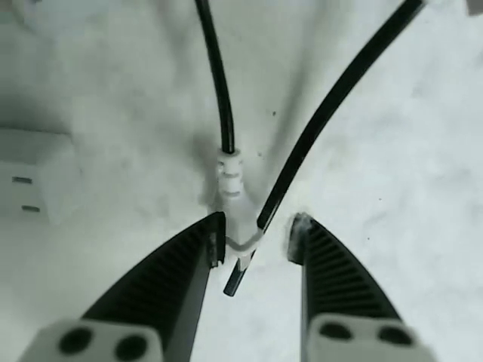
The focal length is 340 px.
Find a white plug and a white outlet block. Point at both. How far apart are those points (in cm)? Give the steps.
White plug: pixel (244, 234), depth ≈ 12.9 cm
White outlet block: pixel (41, 188), depth ≈ 12.0 cm
Offset across the image ≈ 7.3 cm
Depth offset = 12.9 - 12.0 = 0.9 cm
Straight-line distance = sqrt(offset across the image^2 + depth offset^2) = sqrt(7.3^2 + 0.9^2) = 7.4 cm
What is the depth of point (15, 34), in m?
0.114
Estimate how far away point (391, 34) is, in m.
0.096
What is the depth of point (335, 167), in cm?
13.2
